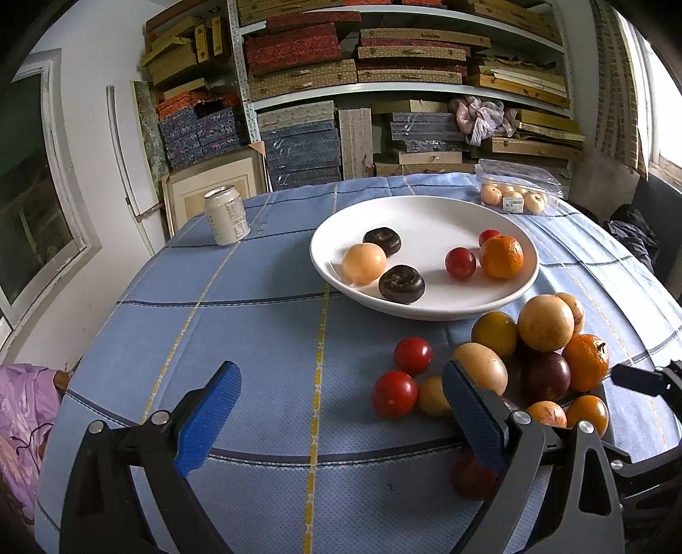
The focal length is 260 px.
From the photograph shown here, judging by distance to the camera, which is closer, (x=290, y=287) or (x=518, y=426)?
(x=518, y=426)

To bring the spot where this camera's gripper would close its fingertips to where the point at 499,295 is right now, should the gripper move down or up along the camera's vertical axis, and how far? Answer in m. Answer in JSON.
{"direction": "up", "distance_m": 0.030}

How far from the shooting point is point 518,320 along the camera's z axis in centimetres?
15.5

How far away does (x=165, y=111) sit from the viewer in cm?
101.1

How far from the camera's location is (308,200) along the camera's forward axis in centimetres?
51.5

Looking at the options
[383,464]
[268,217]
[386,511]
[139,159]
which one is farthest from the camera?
[139,159]

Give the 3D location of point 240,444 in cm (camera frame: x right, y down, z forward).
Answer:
(-7.1, 10.7, 15.0)

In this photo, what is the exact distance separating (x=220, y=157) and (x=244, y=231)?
1.06 metres

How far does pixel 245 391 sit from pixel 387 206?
30.7cm

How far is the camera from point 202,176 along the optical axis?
3.735 ft

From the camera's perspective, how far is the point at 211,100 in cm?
112.6

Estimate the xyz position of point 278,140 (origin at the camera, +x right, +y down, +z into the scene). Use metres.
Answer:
(-0.330, -0.763, 1.156)

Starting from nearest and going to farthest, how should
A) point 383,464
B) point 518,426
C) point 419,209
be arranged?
1. point 518,426
2. point 383,464
3. point 419,209

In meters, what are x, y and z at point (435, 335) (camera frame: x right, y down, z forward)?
(0.078, 0.037, 0.207)

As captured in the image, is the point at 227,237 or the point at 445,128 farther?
the point at 445,128

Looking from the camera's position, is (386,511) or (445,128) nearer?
(386,511)

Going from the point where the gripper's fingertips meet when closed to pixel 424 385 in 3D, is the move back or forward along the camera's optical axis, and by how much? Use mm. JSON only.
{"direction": "forward", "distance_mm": 21}

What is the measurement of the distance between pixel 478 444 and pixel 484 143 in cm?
141.1

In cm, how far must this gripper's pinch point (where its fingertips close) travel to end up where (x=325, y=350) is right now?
8.3

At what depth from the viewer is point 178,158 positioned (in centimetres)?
119.9

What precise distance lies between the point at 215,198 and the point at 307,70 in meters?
1.04

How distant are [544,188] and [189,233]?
705 mm

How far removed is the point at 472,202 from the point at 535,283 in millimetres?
249

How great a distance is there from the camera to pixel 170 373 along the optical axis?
203mm

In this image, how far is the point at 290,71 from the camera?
0.90 m

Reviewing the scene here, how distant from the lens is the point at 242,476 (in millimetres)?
131

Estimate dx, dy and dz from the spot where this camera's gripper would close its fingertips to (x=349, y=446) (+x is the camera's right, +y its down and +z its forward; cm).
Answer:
(0.5, 6.5, 1.5)
